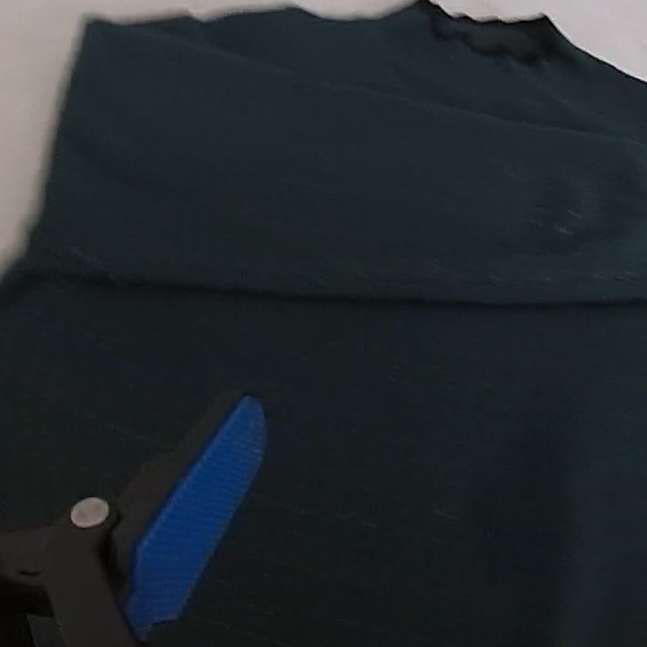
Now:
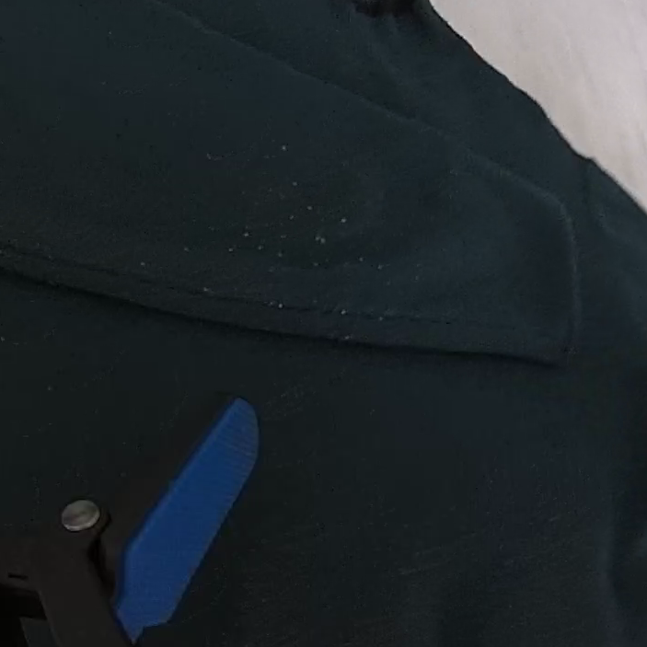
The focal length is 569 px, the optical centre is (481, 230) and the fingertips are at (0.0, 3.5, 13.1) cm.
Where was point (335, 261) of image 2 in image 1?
[580, 245]
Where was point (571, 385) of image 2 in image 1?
out of view
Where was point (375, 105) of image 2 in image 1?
[565, 127]
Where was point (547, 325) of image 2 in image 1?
out of view
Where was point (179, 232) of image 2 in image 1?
[458, 244]
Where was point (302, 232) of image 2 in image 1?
[546, 228]
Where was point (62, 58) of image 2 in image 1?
[320, 141]
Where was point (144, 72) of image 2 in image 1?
[389, 138]
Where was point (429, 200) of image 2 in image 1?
[631, 188]
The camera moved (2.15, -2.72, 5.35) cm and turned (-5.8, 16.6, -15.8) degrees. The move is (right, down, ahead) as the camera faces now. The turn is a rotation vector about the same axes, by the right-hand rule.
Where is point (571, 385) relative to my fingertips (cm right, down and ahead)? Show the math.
Match in image 1: out of view, so can't triangulate
Depth ≈ 24.6 cm
Right of the camera ≈ 4.0 cm
Down from the camera ≈ 6.9 cm
From the fingertips = (right, down, depth) − fingertips = (4.0, 6.9, 24.6) − (0.0, 3.5, 13.1) = (4.0, 3.4, 11.5) cm
Is that point where the fingertips would close? no
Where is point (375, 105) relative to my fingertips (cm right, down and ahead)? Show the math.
Match in image 1: (565, 127)
Lens distortion: too large to triangulate
Depth ≈ 22.8 cm
Right of the camera ≈ -4.4 cm
Down from the camera ≈ -5.2 cm
From the fingertips = (right, down, depth) − fingertips = (-4.4, -5.2, 22.8) − (0.0, 3.5, 13.1) = (-4.4, -8.7, 9.7) cm
Is that point where the fingertips would close? no
